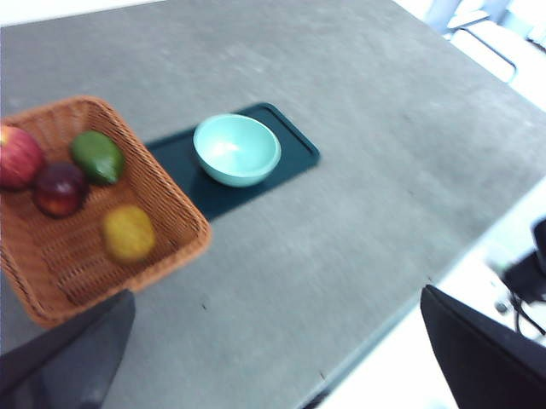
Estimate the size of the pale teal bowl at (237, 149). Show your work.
Real span ≈ 12.2 cm
Opposite edges: (206, 119), (265, 177)
Span in the image = √((265 - 206)² + (177 - 119)²) = 83 px
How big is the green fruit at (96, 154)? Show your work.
Real span ≈ 7.3 cm
Opposite edges: (80, 134), (117, 180)
Span in the image = √((117 - 80)² + (180 - 134)²) = 59 px
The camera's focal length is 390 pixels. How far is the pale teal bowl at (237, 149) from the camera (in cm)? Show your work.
Depth = focal length · real span / span in the image = 390 · 12.2 / 83 = 57.3 cm
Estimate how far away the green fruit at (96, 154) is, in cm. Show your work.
Depth = focal length · real span / span in the image = 390 · 7.3 / 59 = 48.3 cm
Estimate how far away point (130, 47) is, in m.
0.713
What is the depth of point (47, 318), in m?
0.361
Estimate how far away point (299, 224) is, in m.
0.563
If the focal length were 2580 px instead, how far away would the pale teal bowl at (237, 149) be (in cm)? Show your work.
Depth = focal length · real span / span in the image = 2580 · 12.2 / 83 = 379.2 cm
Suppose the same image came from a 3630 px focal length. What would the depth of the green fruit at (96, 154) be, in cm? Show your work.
Depth = focal length · real span / span in the image = 3630 · 7.3 / 59 = 449.1 cm
